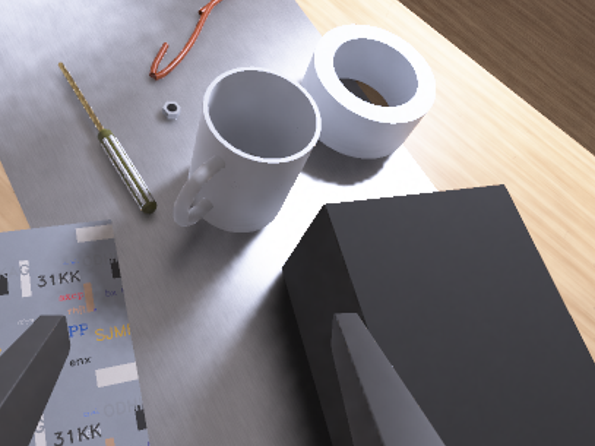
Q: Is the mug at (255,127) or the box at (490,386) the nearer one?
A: the box
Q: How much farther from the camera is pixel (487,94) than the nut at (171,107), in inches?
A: 5.0 in
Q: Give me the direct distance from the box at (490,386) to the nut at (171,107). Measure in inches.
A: 12.3 in
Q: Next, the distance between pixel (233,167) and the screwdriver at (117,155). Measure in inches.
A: 4.3 in
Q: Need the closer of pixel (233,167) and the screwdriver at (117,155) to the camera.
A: pixel (233,167)
